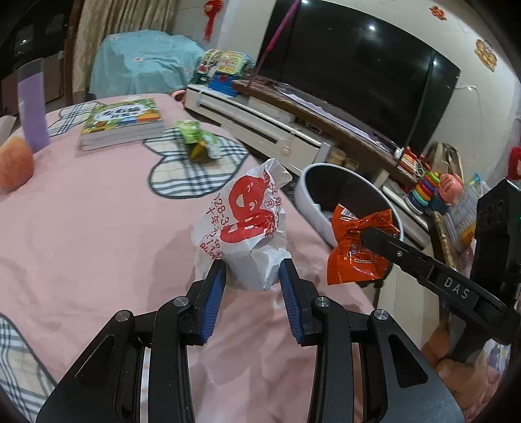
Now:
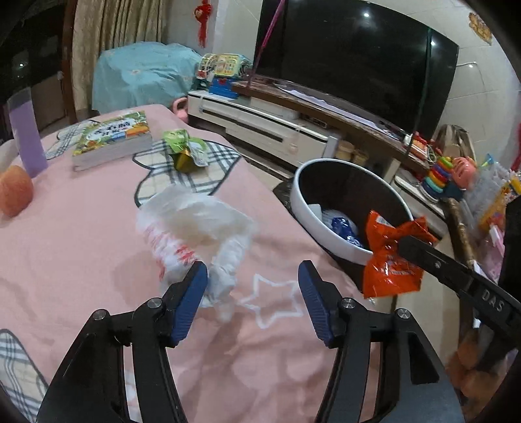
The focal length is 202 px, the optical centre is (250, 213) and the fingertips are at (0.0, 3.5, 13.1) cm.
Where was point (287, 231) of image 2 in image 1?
[296, 226]
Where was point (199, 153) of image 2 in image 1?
[211, 146]
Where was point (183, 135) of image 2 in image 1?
[196, 127]
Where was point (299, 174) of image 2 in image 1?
[305, 175]
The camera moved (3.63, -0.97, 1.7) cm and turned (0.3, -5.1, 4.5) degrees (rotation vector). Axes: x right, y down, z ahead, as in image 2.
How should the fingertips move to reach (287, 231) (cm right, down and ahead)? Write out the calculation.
In image 1: (296, 226)
Lens distortion: small
Without the rotation = (296, 226) rotated by (-0.3, 5.1, -4.5) degrees = (316, 223)
Parallax in x = 316 - 287 = 29 px
Pixels from centre = 316 - 250 = 66 px
Depth = (focal length * move right - pixels from centre * move ahead) / parallax = (202 * 3.63 - 66 * 1.7) / 29 = (733.26 - 112.2) / 29 = 621.06 / 29 = 21.4 cm
Right of the camera = (x - centre x) * depth / focal length = (287 - 250) * 21.4 / 202 = 3.9 cm
Down from the camera = (y - centre y) * depth / focal length = (231 - 213) * 21.4 / 202 = 1.9 cm
From the fingertips = (right, down, depth) - fingertips = (3.9, 1.9, 21.4) - (0.0, 3.5, 13.1) = (3.9, -1.6, 8.3) cm
Would the fingertips close on that exact spot? no
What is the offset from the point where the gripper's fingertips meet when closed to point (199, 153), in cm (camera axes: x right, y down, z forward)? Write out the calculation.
In image 1: (211, 146)
Lens distortion: small
Without the rotation = (211, 146) rotated by (-0.3, 5.1, -4.5) degrees = (224, 151)
Parallax in x = 224 - 199 = 25 px
Pixels from centre = 224 - 250 = -26 px
Depth = (focal length * move right - pixels from centre * move ahead) / parallax = (202 * 3.63 - (-26) * 1.7) / 25 = (733.26 - (-44.2)) / 25 = 777.46 / 25 = 31.1 cm
Right of the camera ≈ -8.3 cm
Down from the camera ≈ -9.9 cm
From the fingertips = (right, down, depth) - fingertips = (-8.3, -9.9, 31.1) - (0.0, 3.5, 13.1) = (-8.3, -13.4, 18.0) cm
Would the fingertips close on that exact spot? no
